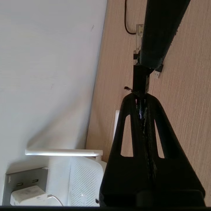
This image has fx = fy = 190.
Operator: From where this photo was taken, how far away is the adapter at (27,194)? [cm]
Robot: Roughly 39.5 centimetres from the viewpoint.
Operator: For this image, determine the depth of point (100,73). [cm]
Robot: I'd say 48.2 centimetres.
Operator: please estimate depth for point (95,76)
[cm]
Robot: About 49.8 centimetres from the camera.
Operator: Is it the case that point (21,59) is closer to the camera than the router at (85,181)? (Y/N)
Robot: Y
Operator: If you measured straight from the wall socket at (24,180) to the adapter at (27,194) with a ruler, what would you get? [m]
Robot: Close to 0.034 metres.
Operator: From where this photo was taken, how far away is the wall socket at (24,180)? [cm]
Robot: The camera is 41.8 centimetres from the wall socket at (24,180).
